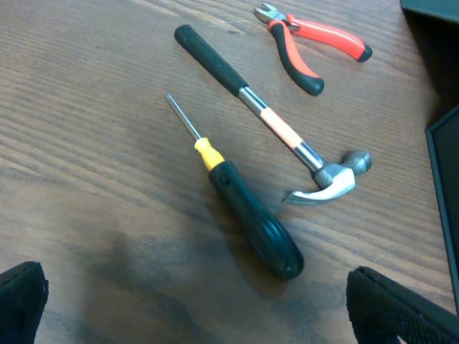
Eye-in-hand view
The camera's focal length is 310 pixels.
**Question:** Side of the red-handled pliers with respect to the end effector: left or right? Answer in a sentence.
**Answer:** Aligning the TCP with the red-handled pliers requires a shift to the right.

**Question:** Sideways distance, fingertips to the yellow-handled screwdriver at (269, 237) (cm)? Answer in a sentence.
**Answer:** The horizontal offset in the image from the tool tip to the yellow-handled screwdriver is 4cm right.

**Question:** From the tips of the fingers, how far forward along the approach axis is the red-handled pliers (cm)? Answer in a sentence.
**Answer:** The approach depth from the fingertips to the red-handled pliers is about 23cm.

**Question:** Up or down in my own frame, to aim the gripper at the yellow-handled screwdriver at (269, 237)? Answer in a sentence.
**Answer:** In the end effector's frame, the vertical direction toward the yellow-handled screwdriver at (269, 237) is down.

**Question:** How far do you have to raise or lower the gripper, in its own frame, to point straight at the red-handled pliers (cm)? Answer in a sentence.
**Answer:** The up/down offset of the red-handled pliers from the tool axis, in the gripper frame, is 7cm up.

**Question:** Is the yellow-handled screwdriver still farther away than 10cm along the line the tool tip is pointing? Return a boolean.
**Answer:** False

